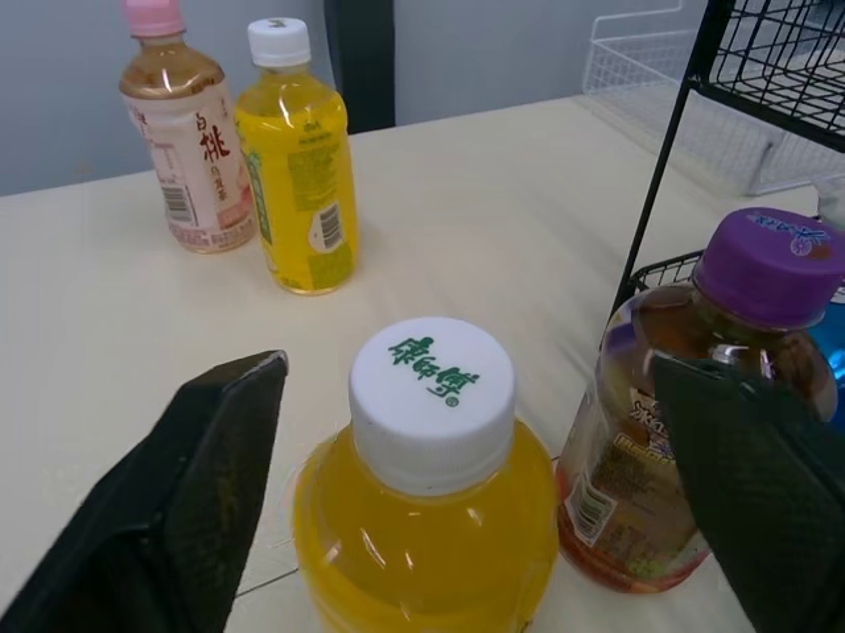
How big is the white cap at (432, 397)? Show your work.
True size ≈ 3.4 cm
Opposite edges: (432, 318), (432, 495)
Size in pixels = 495 - 318 = 177 px
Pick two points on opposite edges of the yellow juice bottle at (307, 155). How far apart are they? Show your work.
True size ≈ 5.7 cm
Opposite edges: (246, 161), (349, 151)
Size in pixels = sqrt((349 - 246)^2 + (161 - 151)^2) = 103 px
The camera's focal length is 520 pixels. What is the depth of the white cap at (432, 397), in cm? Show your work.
Distance = focal length * true size / size in pixels = 520 * 3.4 / 177 = 10.0 cm
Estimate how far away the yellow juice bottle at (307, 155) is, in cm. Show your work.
Distance = focal length * true size / size in pixels = 520 * 5.7 / 103 = 28.8 cm
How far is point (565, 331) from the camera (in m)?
0.321
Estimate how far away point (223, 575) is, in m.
0.067
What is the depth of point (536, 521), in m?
0.115
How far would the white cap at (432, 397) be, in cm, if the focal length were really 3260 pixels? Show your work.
Distance = focal length * true size / size in pixels = 3260 * 3.4 / 177 = 62.6 cm
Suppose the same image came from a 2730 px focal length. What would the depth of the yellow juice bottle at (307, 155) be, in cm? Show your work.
Distance = focal length * true size / size in pixels = 2730 * 5.7 / 103 = 151.1 cm
